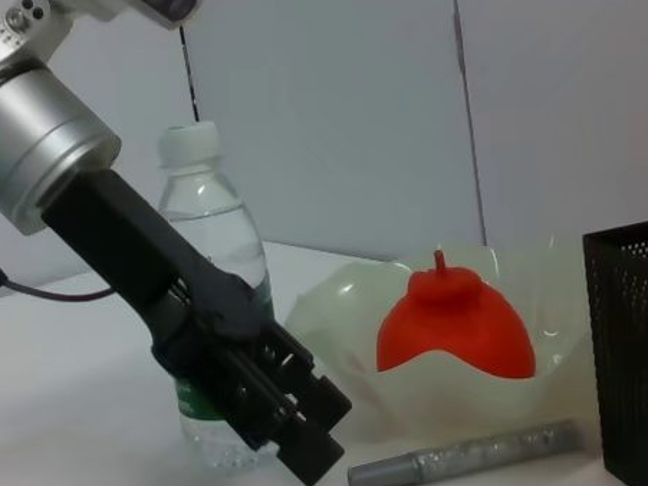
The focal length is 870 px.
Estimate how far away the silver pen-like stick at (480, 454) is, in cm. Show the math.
True size ≈ 11.5 cm
Endpoints: (347, 483), (579, 434)
Apparent size = √((579 − 347)² + (483 − 434)²) = 237 px
Depth = focal length × true size ÷ apparent size = 870 × 11.5 ÷ 237 = 42.2 cm
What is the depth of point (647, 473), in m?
0.36
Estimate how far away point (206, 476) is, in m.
0.45
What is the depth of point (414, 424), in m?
0.44
